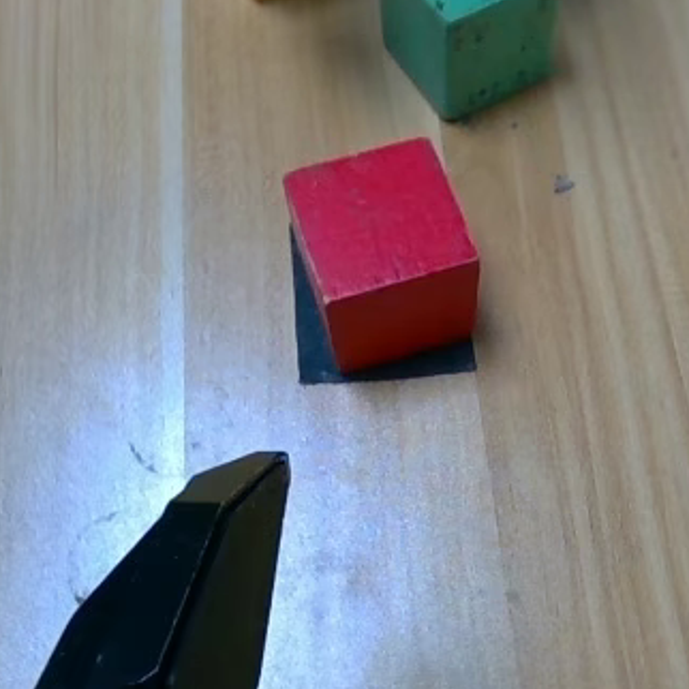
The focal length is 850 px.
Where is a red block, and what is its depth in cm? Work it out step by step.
Pixel: (390, 257)
Edges: (356, 155), (420, 350)
Size in the image = √((420 − 356)² + (350 − 155)²) = 205 px
Physical size ≈ 5.3 cm
Depth = focal length × physical size / size in the image = 850 × 5.3 / 205 = 22.0 cm
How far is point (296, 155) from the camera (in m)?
0.263
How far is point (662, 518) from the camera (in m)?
0.216
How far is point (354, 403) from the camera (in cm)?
23.0
